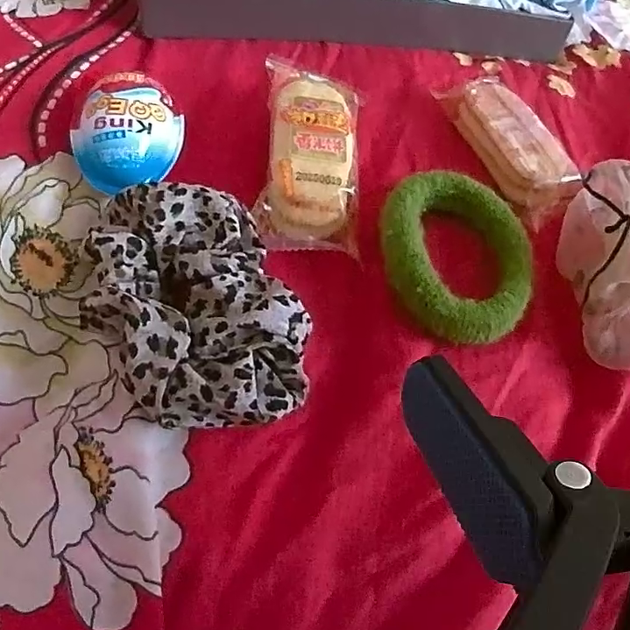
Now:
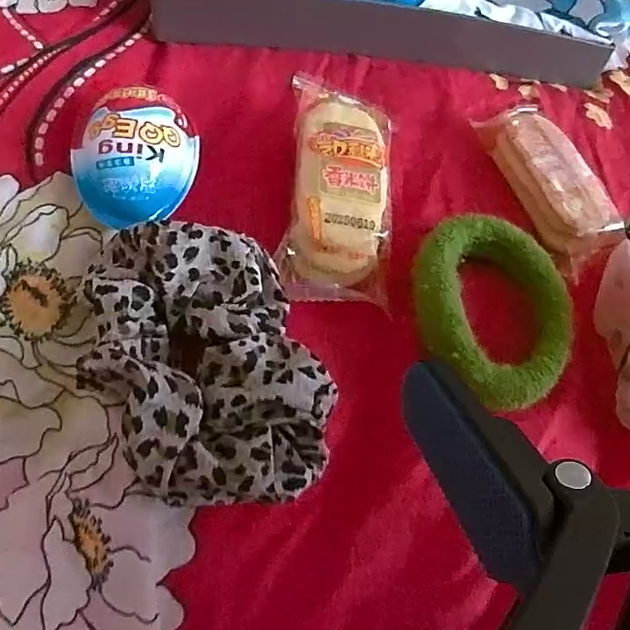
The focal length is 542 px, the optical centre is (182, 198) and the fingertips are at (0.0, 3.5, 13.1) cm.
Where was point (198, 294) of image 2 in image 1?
[184, 243]
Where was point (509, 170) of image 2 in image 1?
[470, 134]
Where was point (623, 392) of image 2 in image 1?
[588, 326]
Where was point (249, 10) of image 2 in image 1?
[226, 4]
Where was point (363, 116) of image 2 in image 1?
[330, 90]
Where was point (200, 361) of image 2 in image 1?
[188, 300]
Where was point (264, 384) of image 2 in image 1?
[243, 313]
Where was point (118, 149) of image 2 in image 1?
[111, 124]
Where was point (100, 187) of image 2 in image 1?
[96, 158]
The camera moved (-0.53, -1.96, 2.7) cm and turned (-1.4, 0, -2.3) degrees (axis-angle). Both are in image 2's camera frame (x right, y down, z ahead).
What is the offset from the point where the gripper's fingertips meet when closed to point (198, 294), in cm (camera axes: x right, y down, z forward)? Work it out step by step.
Same point in image 1: (184, 243)
Lens distortion: small
Corrected for the turn = (184, 243) rotated by (1.4, 0, 2.3) degrees = (182, 230)
Disparity in y = 230 - 294 = -64 px
Pixels from centre = 230 - 198 = 32 px
Depth = (focal length * move down - pixels from centre * move ahead) / disparity = (542 * (-1.96) - 32 * 2.7) / (-64) = (-1062.32 - 86.4) / (-64) = -1148.72 / (-64) = 17.9 cm
Right of the camera = (x - centre x) * depth / focal length = (198 - 182) * 17.9 / 542 = 0.5 cm
Down from the camera = (y - centre y) * depth / focal length = (294 - 198) * 17.9 / 542 = 3.2 cm
From the fingertips = (right, down, depth) - fingertips = (0.5, 3.2, 17.9) - (0.0, 3.5, 13.1) = (0.5, -0.3, 4.8) cm
Would the fingertips close on that exact spot? no
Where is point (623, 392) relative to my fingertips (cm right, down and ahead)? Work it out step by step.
Same point in image 1: (588, 326)
Lens distortion: too large to triangulate
Depth ≈ 15.6 cm
Right of the camera ≈ 18.1 cm
Down from the camera ≈ 8.0 cm
From the fingertips = (right, down, depth) - fingertips = (18.1, 8.0, 15.6) - (0.0, 3.5, 13.1) = (18.1, 4.5, 2.5) cm
Would the fingertips close on that exact spot? no
